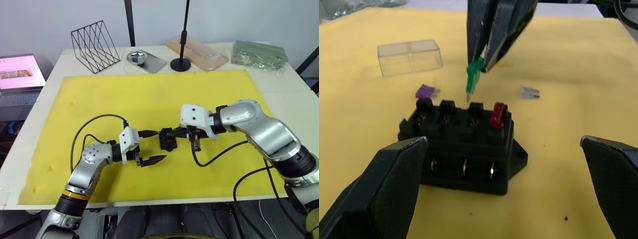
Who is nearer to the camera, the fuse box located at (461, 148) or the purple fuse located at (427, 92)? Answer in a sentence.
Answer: Comparing how far the fuse box located at (461, 148) and the purple fuse located at (427, 92) are from the camera, the nearer is the fuse box.
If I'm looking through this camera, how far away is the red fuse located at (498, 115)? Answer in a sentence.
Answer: The estimated depth of the red fuse located at (498, 115) from the camera is 4.9 inches.
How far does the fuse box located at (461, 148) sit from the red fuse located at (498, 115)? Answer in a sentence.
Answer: The 3D distance between the red fuse located at (498, 115) and the fuse box located at (461, 148) comes to 1.0 inches.
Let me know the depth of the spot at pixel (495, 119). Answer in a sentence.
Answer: Measured from the camera, the spot at pixel (495, 119) is 4.8 inches away.
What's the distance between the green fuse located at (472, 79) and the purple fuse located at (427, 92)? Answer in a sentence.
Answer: The distance separating the green fuse located at (472, 79) and the purple fuse located at (427, 92) is roughly 4.2 inches.
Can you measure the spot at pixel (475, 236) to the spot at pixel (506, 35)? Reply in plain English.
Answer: Straight-line distance, the spot at pixel (475, 236) to the spot at pixel (506, 35): 3.7 inches.
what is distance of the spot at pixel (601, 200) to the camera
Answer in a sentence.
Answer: The range from the camera to the spot at pixel (601, 200) is 3.4 inches.
